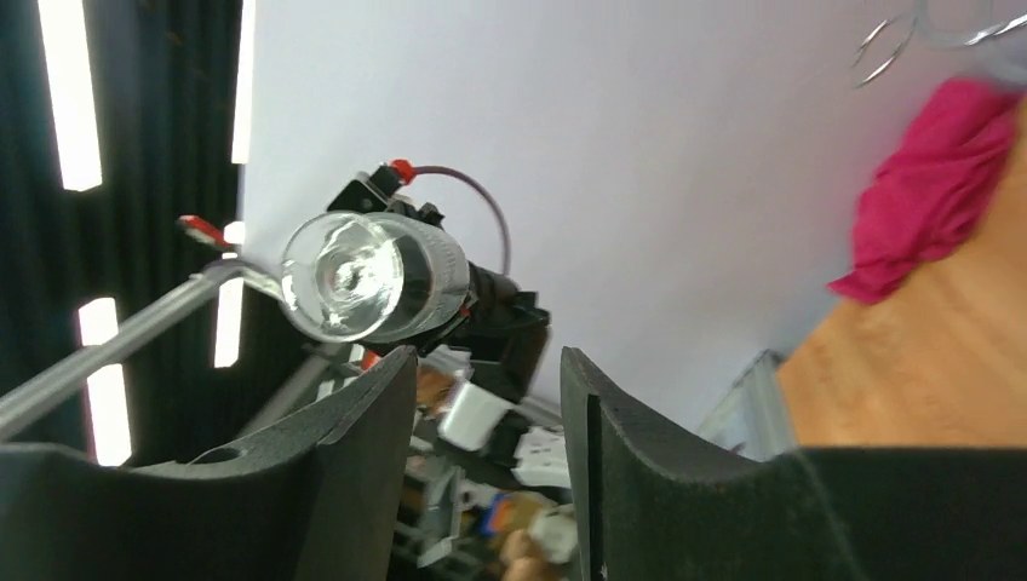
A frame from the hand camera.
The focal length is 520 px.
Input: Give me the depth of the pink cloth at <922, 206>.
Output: 56.7 cm
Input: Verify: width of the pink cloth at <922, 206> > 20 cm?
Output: nope
